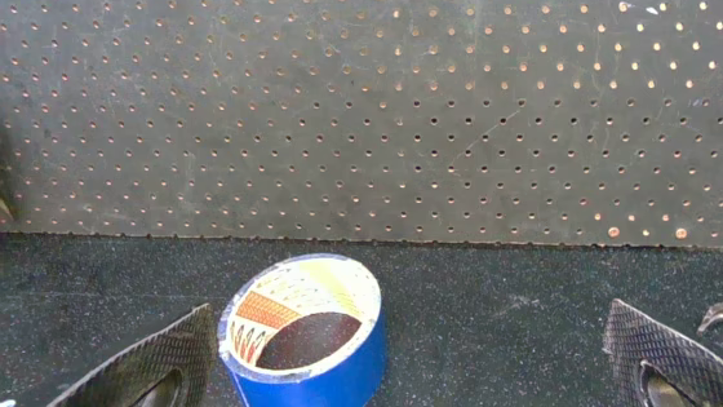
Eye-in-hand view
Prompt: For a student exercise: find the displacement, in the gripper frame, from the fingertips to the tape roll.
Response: Left: 7.9 cm; down: 15.3 cm; forward: 14.0 cm

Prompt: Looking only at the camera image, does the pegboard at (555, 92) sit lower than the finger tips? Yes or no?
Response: No

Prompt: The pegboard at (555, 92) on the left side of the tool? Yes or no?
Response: No

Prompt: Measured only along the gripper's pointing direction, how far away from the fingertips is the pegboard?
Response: ~22.6 cm

